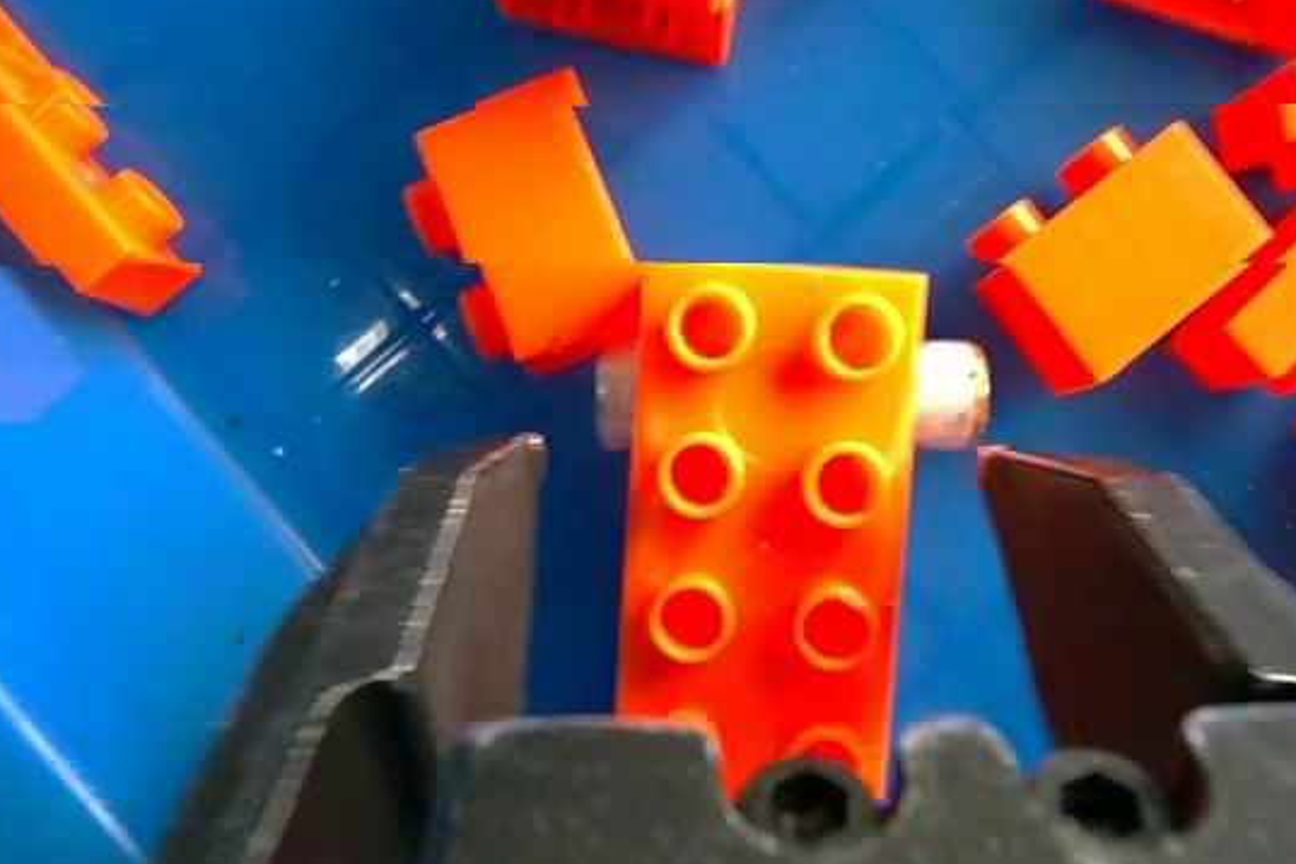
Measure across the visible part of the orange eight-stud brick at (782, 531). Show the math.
Real span ≈ 3.1 cm
Edge pixels: (628, 523), (905, 539)
Apparent span = sqrt((905 - 628)^2 + (539 - 523)^2) = 277 px
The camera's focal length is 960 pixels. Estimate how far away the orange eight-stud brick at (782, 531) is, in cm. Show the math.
Distance = focal length * real span / apparent span = 960 * 3.1 / 277 = 10.7 cm
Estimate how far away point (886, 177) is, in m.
0.14
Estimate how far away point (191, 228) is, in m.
0.14
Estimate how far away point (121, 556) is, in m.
0.11
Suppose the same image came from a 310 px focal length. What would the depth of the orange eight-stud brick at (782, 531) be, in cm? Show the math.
Distance = focal length * real span / apparent span = 310 * 3.1 / 277 = 3.5 cm
